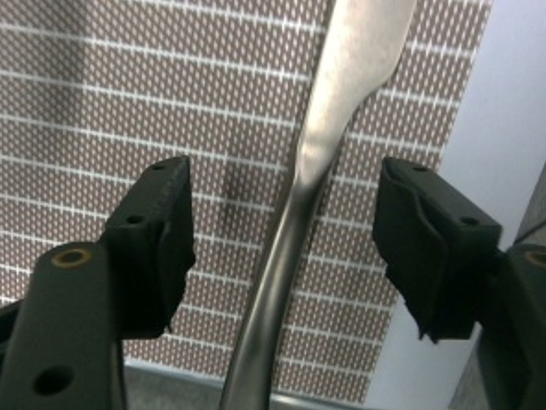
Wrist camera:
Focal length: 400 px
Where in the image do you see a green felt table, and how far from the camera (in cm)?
I can't spot any green felt table.
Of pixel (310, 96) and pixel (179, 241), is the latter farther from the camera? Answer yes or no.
No
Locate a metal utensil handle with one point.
(301, 204)
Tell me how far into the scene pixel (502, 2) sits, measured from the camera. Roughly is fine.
Close to 10 cm.
